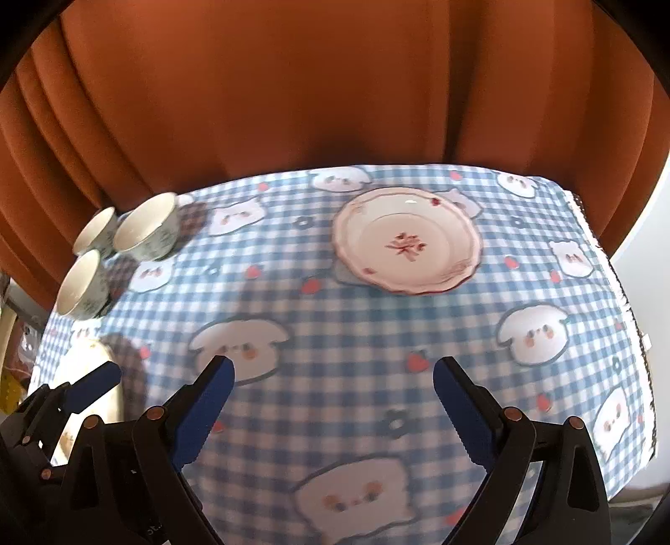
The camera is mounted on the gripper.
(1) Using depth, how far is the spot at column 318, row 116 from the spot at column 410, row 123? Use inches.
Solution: 5.8 inches
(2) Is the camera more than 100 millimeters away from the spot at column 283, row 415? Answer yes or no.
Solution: yes
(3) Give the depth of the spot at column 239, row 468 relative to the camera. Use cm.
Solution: 18.4 centimeters
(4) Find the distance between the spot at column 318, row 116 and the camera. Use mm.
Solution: 344 millimeters
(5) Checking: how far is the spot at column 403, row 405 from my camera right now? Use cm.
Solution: 21.0 centimeters
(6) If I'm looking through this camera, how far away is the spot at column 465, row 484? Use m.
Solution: 0.157 meters
